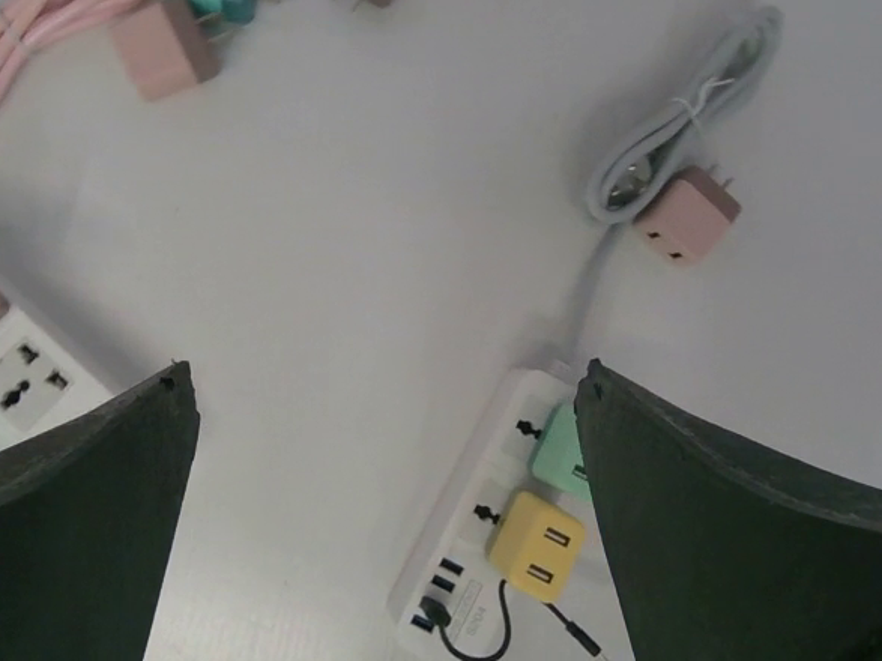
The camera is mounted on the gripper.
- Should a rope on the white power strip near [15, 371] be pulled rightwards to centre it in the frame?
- yes
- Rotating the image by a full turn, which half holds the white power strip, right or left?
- left
